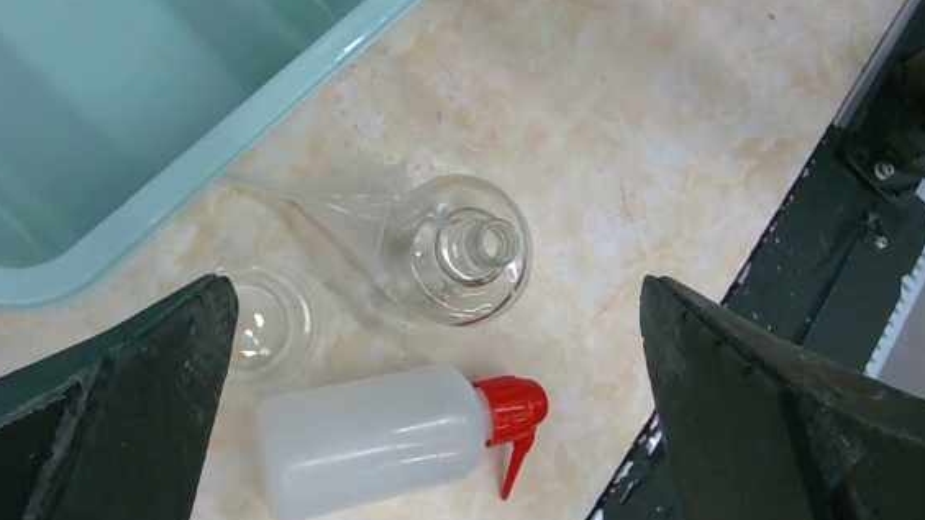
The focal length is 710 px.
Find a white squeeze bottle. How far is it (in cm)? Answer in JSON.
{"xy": [373, 440], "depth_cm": 33.0}
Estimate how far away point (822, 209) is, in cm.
50.2
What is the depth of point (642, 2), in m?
0.484
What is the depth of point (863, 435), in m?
0.071
